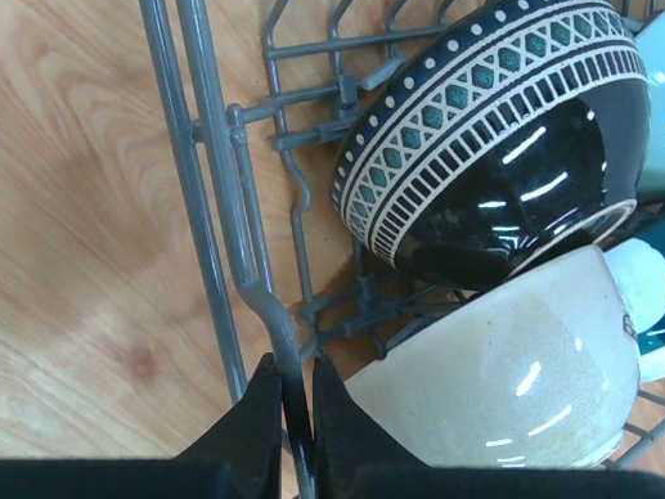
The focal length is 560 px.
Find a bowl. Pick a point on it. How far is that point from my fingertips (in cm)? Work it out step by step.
Where the fingertips would meet: at (299, 368), depth ≈ 14.9 cm
Bowl: at (486, 170), depth ≈ 15.8 cm
Forward = object depth - fingertip depth = 15.8 - 14.9 = 0.9 cm
Right of the fingertips ≈ 5.3 cm
Down from the fingertips ≈ -5.5 cm
Distance = √(forward² + right² + down²) = √(0.9² + 5.3² + (-5.5)²) = 7.7 cm
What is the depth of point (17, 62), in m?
0.159
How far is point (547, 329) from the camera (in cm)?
16.0
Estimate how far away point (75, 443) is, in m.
0.197
